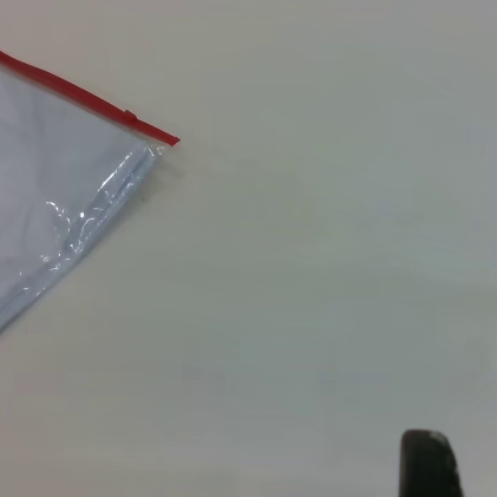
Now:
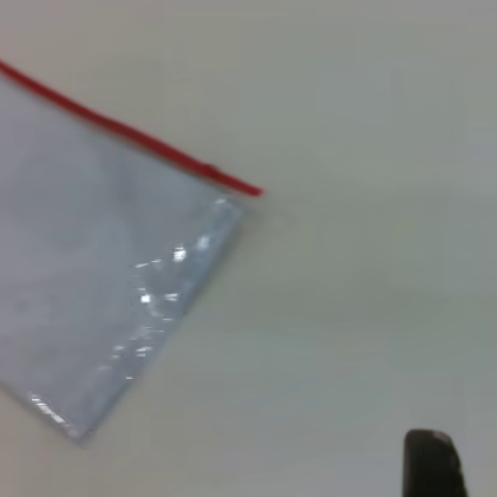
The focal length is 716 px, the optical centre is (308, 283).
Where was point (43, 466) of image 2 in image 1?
out of view
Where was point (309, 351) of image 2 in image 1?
[214, 296]
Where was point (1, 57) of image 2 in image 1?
out of view
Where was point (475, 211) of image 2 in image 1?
[384, 182]
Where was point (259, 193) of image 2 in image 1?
[174, 142]
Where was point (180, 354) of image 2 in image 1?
[79, 291]
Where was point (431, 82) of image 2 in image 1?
[351, 64]
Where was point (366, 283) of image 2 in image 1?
[276, 238]
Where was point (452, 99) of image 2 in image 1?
[370, 82]
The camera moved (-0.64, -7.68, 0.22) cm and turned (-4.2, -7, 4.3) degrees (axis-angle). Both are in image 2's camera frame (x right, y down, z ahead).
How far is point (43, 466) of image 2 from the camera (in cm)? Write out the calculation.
Same point in image 1: out of view, so can't triangulate
Depth by eye: about 50.9 cm
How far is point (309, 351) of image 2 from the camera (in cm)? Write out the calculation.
Same point in image 1: (214, 296)
Lens distortion: small
With the camera's turn undone = (214, 296) rotated by (4.2, 7, -4.3) degrees = (301, 247)
Shift in y = 247 - 351 = -104 px
Pixels from centre = 247 - 283 = -36 px
Depth = (focal length * move down - pixels from centre * move ahead) / shift = (716 * (-7.68) - (-36) * 0.22) / (-104) = (-5498.88 - (-7.92)) / (-104) = -5490.96 / (-104) = 52.8 cm
